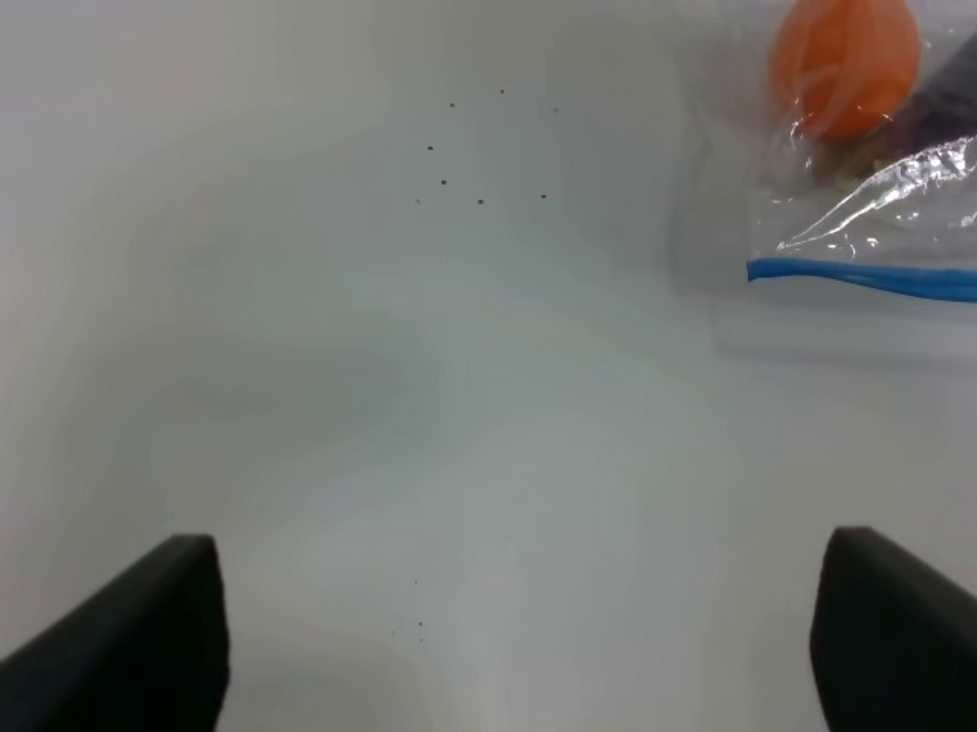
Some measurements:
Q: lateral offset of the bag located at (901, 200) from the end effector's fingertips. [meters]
Right: 0.201 meters.

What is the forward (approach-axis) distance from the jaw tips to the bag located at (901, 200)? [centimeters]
36.0 centimeters.

